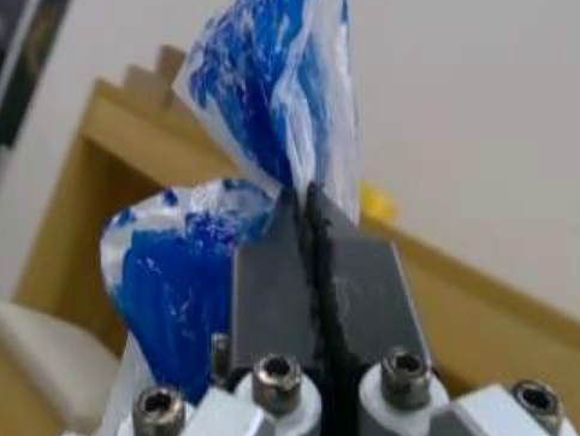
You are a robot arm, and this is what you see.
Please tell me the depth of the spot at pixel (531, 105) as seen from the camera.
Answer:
~122.7 cm.
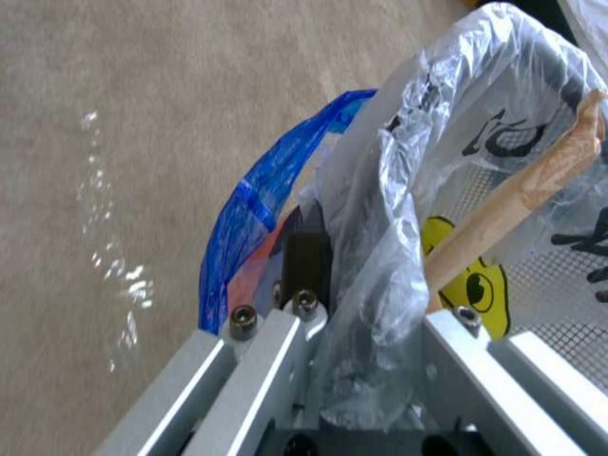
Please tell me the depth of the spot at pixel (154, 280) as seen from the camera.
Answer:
~42.6 cm.
